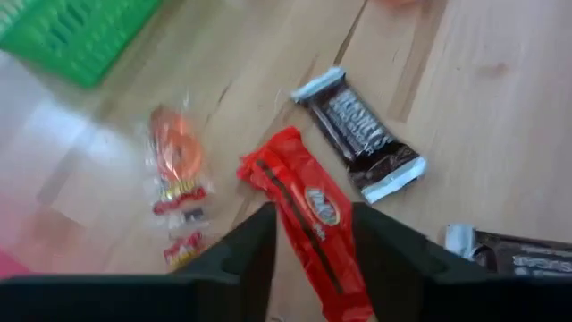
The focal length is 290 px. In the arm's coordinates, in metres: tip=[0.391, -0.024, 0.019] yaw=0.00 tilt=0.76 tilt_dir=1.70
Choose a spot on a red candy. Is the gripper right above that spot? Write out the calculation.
Red candy: pixel (308, 227)
Where the gripper would land: (316, 218)
Gap right in the picture ~ -0.003 m
Gap up in the picture ~ -0.004 m
Picture right, in the arm's axes = (cos(yaw), sin(yaw)) = (cos(0.00), sin(0.00)) = (1.000, 0.000)
Picture up, in the arm's axes = (-sin(yaw), cos(yaw)) = (0.000, 1.000)
Move = gap right * picture right + gap up * picture up = -0.003 * (1.000, 0.000) + (-0.004) * (0.000, 1.000) = (-0.003, -0.004) m
Goal = tip + move = (0.391, -0.024) + (-0.003, -0.004) = (0.388, -0.028) m
Distance to move = sqrt((-0.003)**2 + (-0.004)**2) = 0.005 m
Lined up (within 0.02 m)? 0.005 < 0.02, so yes
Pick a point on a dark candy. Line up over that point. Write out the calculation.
Dark candy: pixel (359, 134)
Where the gripper would land: (316, 218)
Gap right in the picture ~ 0.022 m
Gap up in the picture ~ 0.041 m
Picture right, in the arm's axes = (cos(yaw), sin(yaw)) = (cos(0.00), sin(0.00)) = (1.000, 0.000)
Picture up, in the arm's axes = (-sin(yaw), cos(yaw)) = (0.000, 1.000)
Move = gap right * picture right + gap up * picture up = 0.022 * (1.000, 0.000) + 0.041 * (0.000, 1.000) = (0.022, 0.041) m
Goal = tip + move = (0.391, -0.024) + (0.022, 0.041) = (0.413, 0.017) m
Distance to move = sqrt(0.022**2 + 0.041**2) = 0.047 m
Lined up to begin with (within 0.02 m)? 0.047 >= 0.02, so no
